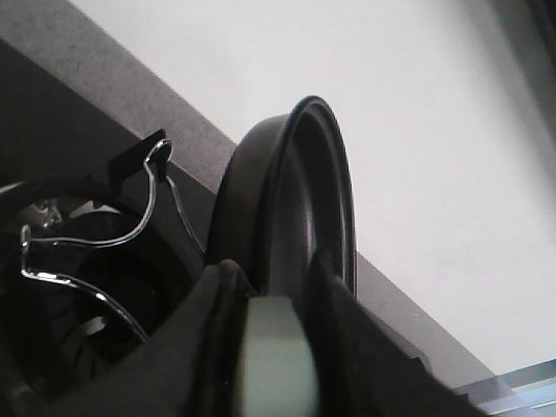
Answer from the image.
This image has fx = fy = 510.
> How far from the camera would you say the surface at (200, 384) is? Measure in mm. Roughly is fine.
74
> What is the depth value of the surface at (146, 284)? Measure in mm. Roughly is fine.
291
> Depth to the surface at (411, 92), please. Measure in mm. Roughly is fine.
512
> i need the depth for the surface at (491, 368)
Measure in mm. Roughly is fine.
1095
